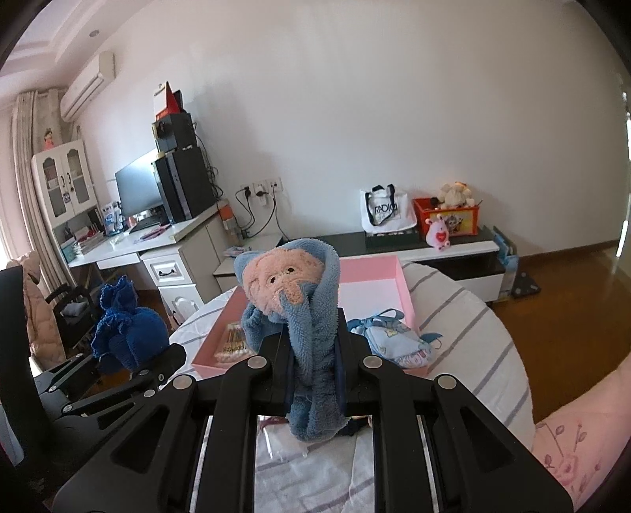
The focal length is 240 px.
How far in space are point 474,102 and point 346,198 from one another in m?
0.91

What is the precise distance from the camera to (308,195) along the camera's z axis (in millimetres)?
1260

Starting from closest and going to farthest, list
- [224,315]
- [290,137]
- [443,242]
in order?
[224,315] < [443,242] < [290,137]

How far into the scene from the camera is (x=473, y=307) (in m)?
0.27

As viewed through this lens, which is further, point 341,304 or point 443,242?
point 443,242

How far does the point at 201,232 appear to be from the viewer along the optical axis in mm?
1036

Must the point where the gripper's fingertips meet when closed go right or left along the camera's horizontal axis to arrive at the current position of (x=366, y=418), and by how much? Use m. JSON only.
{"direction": "right", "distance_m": 0.045}

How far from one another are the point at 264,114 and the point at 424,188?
913mm

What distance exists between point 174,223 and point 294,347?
118.7 cm

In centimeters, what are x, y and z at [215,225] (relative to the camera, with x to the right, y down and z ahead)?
(-49.4, -14.5, 116.5)

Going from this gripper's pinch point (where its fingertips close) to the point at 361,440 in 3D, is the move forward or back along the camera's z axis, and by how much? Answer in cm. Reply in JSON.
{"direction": "forward", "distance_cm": 3.3}

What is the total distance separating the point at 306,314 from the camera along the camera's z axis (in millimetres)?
88

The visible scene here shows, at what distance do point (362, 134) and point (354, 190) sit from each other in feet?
0.96

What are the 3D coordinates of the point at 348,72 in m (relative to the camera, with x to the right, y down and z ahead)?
(0.173, -0.884, 0.935)

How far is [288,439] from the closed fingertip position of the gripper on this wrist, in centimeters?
14.4

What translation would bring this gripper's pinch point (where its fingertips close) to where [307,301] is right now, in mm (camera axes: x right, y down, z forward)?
(-3, -18, -37)

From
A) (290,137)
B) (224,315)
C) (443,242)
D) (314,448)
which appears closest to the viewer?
(314,448)

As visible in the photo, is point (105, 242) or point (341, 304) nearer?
point (341, 304)

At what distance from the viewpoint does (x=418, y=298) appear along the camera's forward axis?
312mm

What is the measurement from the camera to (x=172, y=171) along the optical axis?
1006 millimetres

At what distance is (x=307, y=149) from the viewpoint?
3.773ft

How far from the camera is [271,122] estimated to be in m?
1.11

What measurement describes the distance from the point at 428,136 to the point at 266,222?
1.00 meters

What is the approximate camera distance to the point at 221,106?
1093mm

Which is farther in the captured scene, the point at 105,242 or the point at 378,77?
the point at 105,242

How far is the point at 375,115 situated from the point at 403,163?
0.28m

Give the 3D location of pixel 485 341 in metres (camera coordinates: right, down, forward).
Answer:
(0.200, 0.101, 0.215)
